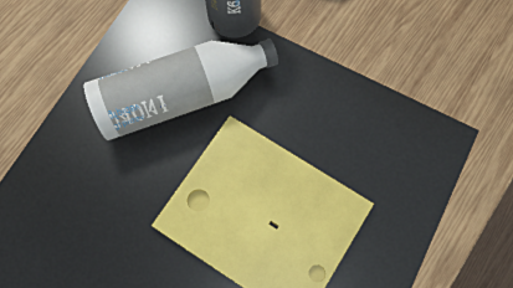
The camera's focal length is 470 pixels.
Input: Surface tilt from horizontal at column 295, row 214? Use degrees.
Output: 0
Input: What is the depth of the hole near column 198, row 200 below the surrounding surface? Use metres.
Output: 0.007
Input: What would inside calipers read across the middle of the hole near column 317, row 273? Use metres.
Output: 0.018
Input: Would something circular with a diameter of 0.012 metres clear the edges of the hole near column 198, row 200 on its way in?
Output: Yes
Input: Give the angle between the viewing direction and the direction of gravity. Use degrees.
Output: 18
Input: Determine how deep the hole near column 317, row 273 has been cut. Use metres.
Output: 0.005
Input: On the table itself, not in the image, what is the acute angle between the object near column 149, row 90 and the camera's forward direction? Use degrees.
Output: 68
